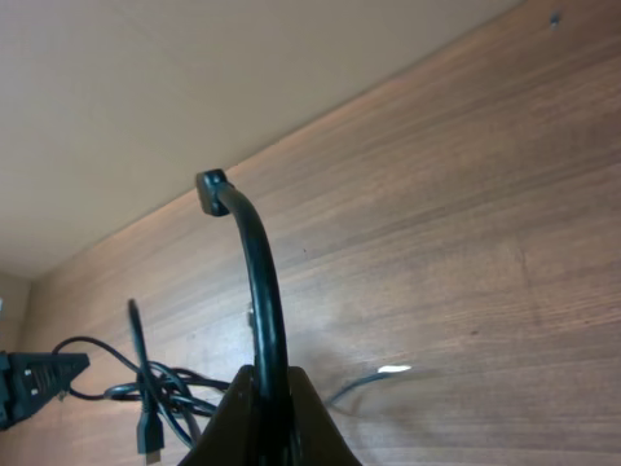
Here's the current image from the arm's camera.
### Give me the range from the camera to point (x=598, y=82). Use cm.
Maybe 45.5 cm.

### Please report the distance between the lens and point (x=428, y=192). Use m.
About 0.517 m.

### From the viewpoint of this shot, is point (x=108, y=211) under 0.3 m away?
no

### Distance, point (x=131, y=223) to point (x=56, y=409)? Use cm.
40.2 cm or so.

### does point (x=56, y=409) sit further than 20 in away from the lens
yes

